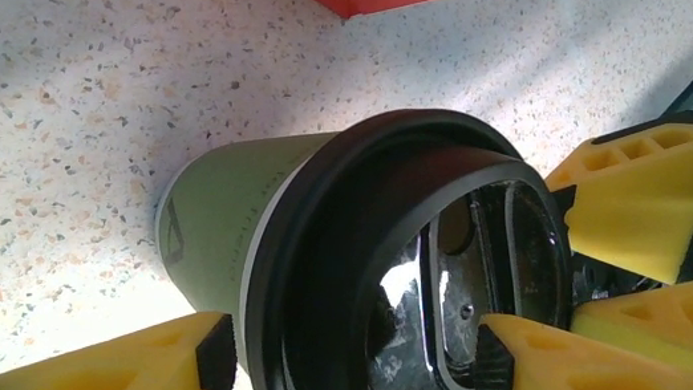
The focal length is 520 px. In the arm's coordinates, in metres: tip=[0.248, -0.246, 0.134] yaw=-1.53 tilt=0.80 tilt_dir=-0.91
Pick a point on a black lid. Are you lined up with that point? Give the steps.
Black lid: at (320, 271)
Spot straight below the gripper: (352, 338)
Error right in the picture ≈ -0.002 m
Error up in the picture ≈ 0.011 m
Picture right, in the arm's axes = (cos(yaw), sin(yaw)) = (cos(-1.53), sin(-1.53)) = (0.041, -0.999)
Picture up, in the arm's axes = (-sin(yaw), cos(yaw)) = (0.999, 0.041)
Move = error right × picture right + error up × picture up = -0.002 × (0.041, -0.999) + 0.011 × (0.999, 0.041) = (0.011, 0.002) m
Goal = tip + move = (0.248, -0.246) + (0.011, 0.002) = (0.259, -0.244) m
Distance to move = √(0.011² + 0.002²) = 0.011 m
Lined up (within 0.02 m)? 0.011 < 0.02, so yes
